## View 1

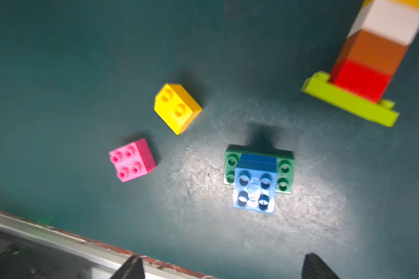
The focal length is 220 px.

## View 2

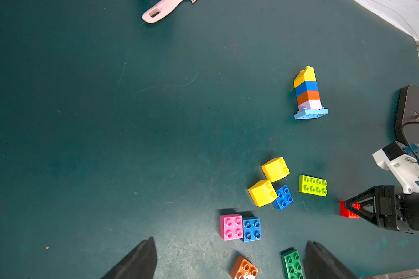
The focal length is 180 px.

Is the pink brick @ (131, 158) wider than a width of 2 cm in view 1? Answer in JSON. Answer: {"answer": true}
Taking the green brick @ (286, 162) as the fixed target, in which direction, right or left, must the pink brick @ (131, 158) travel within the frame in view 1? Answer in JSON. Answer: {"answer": "right"}
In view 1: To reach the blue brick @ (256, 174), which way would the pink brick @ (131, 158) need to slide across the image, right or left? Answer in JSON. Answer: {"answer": "right"}
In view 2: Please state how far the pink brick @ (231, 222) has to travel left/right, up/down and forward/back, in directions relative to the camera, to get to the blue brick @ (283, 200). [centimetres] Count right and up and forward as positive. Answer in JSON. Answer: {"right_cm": 9.2, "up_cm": 2.1, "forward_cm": 4.0}
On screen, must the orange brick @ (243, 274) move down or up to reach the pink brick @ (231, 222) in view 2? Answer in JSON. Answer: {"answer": "up"}
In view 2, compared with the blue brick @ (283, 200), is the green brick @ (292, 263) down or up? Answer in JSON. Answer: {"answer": "down"}
